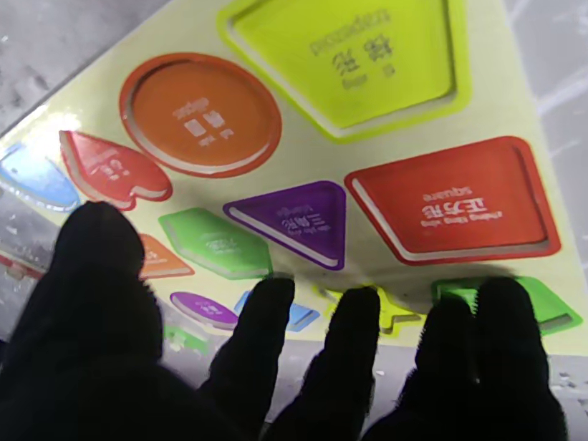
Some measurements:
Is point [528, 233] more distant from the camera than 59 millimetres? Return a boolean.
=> true
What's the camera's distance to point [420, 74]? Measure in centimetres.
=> 8.5 centimetres
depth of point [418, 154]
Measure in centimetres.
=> 10.2 centimetres
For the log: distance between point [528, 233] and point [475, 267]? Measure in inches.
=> 0.8 inches
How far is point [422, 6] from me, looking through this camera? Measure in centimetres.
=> 7.6 centimetres
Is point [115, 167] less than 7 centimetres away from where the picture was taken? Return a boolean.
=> false
